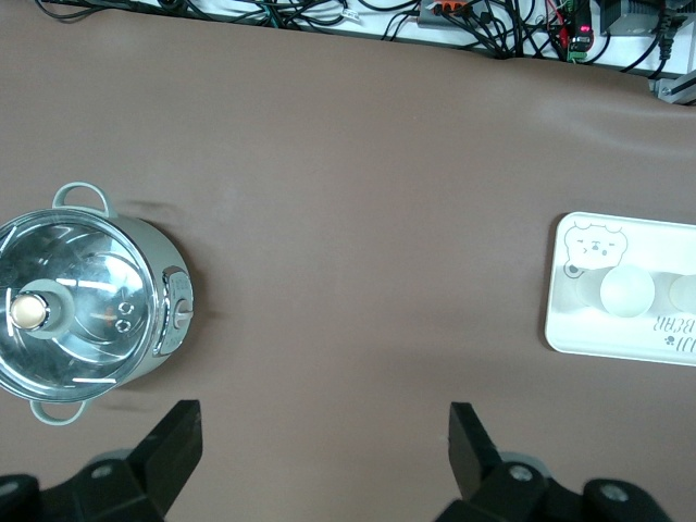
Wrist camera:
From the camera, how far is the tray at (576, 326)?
0.660 meters
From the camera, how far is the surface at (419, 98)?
0.654 meters
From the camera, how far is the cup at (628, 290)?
0.605 meters
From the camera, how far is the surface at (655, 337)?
0.665 meters
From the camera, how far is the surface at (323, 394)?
0.657 meters
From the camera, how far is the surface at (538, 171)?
0.660 meters
